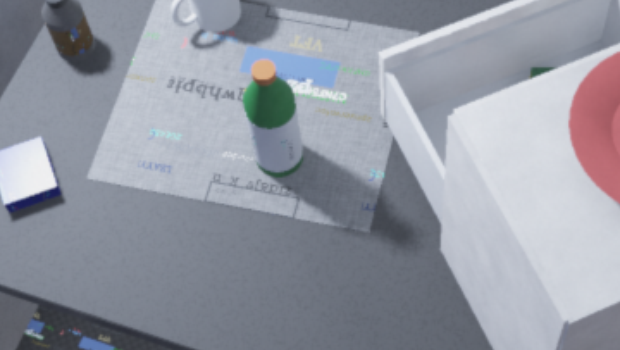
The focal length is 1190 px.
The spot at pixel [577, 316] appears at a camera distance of 115 cm.
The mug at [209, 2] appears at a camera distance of 169 cm.
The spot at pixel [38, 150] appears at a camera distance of 165 cm.
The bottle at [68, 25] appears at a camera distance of 167 cm.
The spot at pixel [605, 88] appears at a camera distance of 126 cm.
